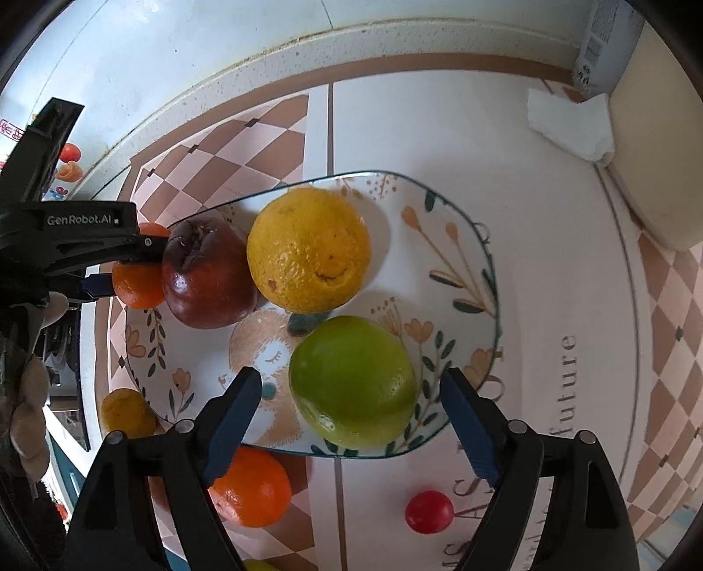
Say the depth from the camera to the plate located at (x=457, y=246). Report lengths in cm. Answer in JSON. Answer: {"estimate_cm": 13.3}
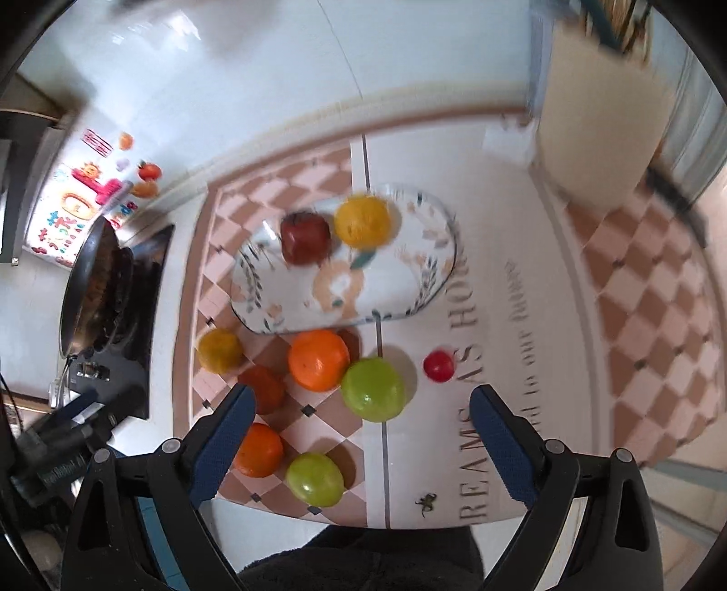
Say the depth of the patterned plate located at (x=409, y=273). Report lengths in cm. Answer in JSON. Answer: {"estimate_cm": 28.6}
